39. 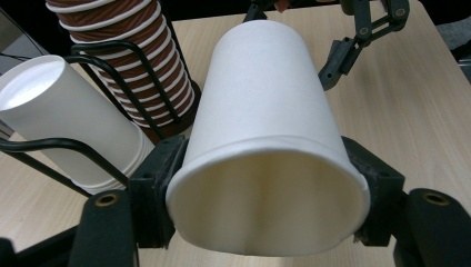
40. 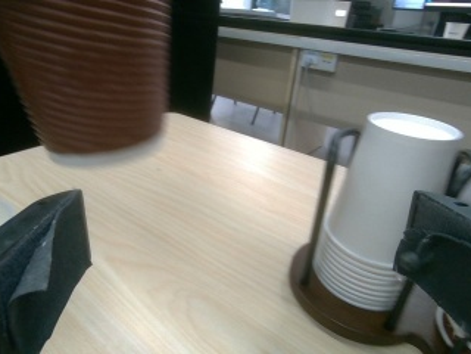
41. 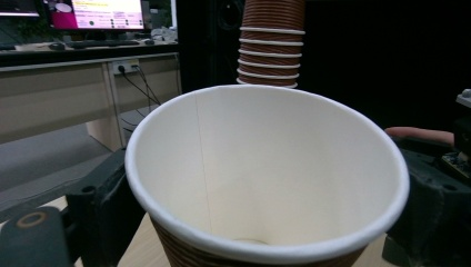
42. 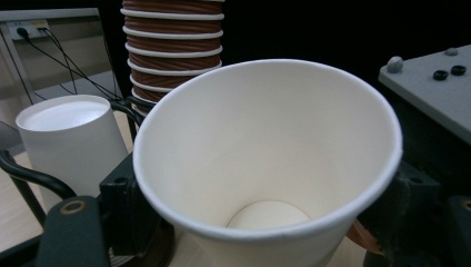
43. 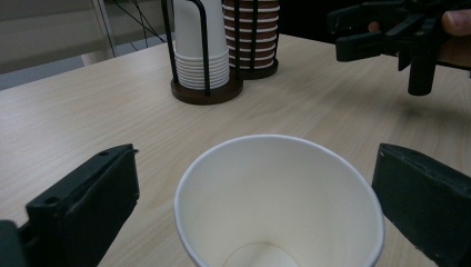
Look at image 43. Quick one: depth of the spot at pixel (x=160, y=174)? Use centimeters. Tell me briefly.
22.6 cm.
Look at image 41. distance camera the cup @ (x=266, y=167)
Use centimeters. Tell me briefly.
Roughly 13.9 cm from the viewpoint.
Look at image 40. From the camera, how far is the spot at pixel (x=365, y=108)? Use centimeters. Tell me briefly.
The camera is 154.9 cm from the spot at pixel (x=365, y=108).
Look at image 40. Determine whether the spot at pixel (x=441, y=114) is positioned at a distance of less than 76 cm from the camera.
No.
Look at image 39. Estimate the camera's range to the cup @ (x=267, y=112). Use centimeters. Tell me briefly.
Maybe 6.5 cm.
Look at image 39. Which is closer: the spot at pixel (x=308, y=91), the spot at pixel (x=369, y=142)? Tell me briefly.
The spot at pixel (x=308, y=91), it seems.
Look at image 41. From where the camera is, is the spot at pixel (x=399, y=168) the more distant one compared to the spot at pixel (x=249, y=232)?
No.
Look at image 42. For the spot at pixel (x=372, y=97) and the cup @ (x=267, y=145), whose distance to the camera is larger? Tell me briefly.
The cup @ (x=267, y=145) is the farther one.
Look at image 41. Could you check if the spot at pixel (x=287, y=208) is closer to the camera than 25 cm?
Yes.
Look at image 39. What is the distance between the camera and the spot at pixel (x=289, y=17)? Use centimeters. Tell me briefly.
Maybe 40.9 cm.
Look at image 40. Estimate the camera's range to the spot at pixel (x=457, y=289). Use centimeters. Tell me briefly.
Estimated at 7.7 cm.
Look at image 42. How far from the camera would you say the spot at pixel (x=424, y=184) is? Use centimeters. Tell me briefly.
Depth: 6.4 cm.
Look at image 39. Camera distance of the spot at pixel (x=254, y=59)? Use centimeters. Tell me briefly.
8.4 cm from the camera.
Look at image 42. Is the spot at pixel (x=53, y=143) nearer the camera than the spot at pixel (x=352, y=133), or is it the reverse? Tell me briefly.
The spot at pixel (x=352, y=133), I think.
